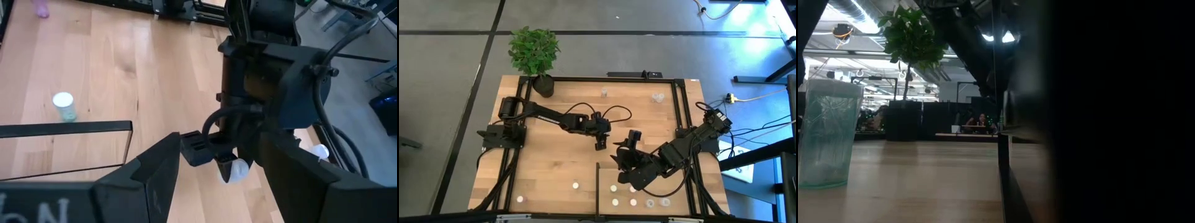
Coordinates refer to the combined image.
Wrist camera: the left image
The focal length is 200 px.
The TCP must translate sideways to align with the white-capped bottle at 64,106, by 211 mm to the left.
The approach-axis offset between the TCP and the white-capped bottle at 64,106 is 185 mm.
